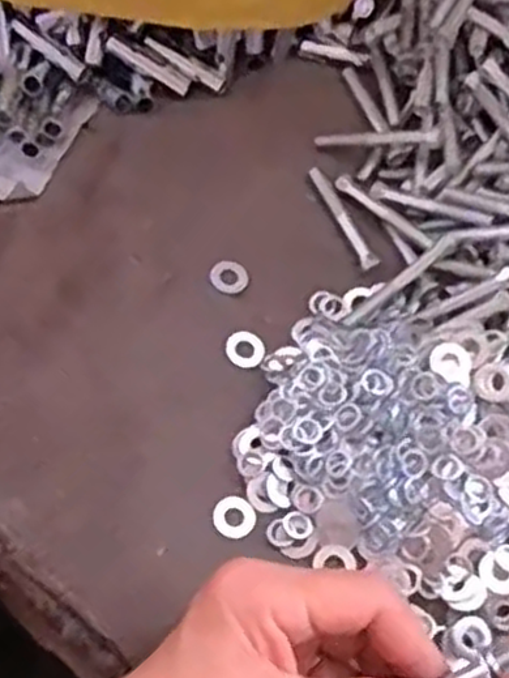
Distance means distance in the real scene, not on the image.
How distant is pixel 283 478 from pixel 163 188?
15.1cm

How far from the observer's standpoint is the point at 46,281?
0.39 metres

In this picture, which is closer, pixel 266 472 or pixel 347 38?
pixel 266 472

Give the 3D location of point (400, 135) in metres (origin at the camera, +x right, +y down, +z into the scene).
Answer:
(0.066, -0.092, 0.436)

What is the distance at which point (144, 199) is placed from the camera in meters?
0.42

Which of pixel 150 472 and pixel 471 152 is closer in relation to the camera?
pixel 150 472

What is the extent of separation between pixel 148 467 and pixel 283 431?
5.8 centimetres

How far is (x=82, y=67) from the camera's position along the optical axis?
17.98 inches

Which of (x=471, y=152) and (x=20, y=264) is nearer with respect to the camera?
(x=20, y=264)

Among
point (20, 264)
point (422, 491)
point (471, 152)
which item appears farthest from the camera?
point (471, 152)

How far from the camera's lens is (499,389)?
1.231ft

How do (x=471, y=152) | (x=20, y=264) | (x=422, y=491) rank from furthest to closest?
(x=471, y=152) → (x=20, y=264) → (x=422, y=491)

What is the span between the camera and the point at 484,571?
349 millimetres

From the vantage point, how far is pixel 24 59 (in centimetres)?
45.2

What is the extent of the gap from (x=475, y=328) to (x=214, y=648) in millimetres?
185

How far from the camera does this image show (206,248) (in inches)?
16.22

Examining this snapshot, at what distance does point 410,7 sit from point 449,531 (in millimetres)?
251

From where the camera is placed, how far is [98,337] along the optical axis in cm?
38.6

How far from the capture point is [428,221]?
1.393ft

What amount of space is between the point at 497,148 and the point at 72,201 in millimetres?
195

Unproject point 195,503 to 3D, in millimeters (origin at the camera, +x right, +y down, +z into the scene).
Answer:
(-24, 67, 356)

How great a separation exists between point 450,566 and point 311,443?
7.4 cm

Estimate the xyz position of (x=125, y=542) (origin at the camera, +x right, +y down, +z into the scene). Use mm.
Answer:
(-51, 81, 347)
